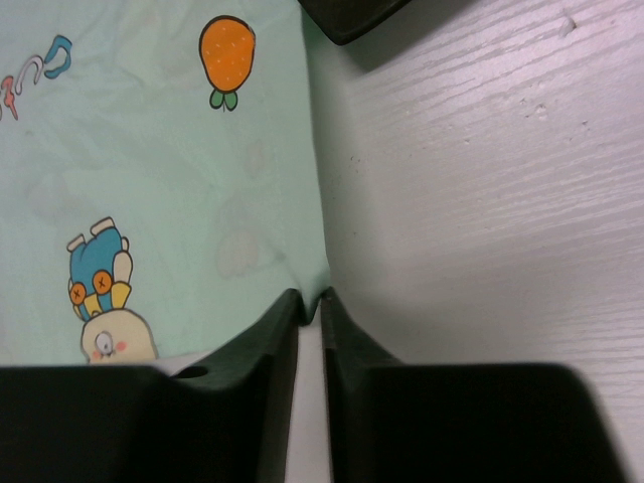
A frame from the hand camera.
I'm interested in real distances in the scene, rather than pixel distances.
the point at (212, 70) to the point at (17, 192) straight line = 7.1 in
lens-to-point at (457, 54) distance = 5.8 in
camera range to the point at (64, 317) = 10.6 in
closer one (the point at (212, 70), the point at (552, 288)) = The point at (552, 288)
